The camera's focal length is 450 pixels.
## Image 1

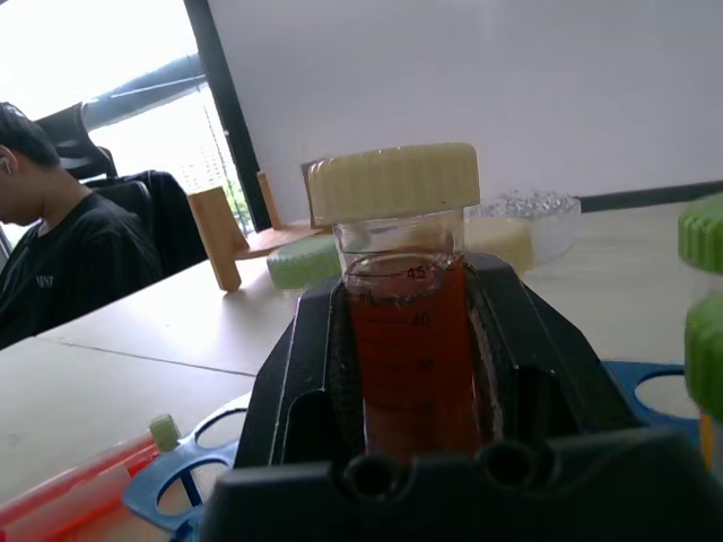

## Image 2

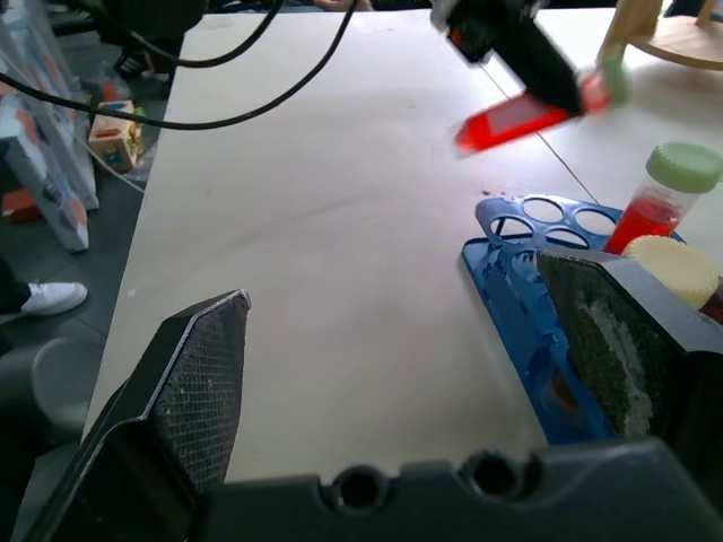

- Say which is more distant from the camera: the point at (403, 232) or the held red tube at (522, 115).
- the point at (403, 232)
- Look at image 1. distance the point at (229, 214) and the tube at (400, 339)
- 56.3 cm
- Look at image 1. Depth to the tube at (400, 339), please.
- 8.3 cm
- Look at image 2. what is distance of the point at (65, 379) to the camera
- 39.2 cm
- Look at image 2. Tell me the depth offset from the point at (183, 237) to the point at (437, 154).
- 10.9 cm
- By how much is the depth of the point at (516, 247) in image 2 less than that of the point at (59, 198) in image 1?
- 73.8 cm
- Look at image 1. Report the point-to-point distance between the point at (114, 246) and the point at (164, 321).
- 53.4 cm
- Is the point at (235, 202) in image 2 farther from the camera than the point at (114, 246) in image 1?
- no
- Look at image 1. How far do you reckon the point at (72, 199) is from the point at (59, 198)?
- 2.7 cm
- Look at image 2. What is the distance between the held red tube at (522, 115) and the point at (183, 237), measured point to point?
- 24.6 cm
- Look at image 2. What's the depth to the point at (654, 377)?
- 6.4 cm
